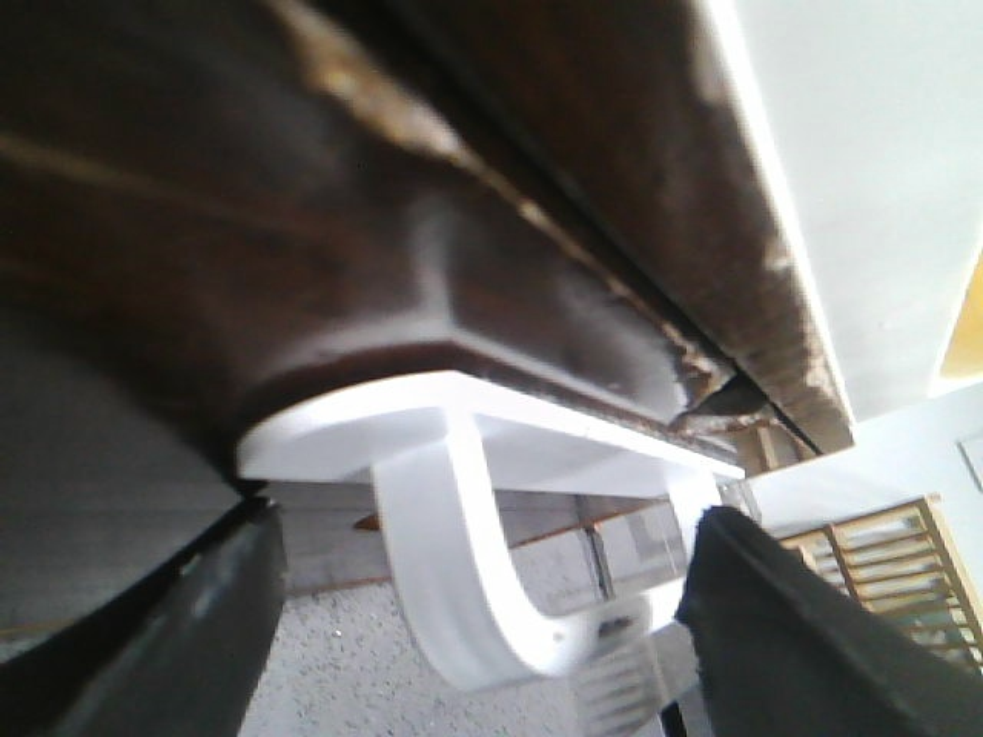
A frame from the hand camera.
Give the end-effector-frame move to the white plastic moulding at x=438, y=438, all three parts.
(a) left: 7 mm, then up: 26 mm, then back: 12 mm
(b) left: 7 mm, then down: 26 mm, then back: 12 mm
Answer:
a
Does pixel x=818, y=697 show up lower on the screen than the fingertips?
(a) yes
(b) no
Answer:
a
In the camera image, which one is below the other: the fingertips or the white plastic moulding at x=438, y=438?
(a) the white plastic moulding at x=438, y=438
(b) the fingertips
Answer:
b
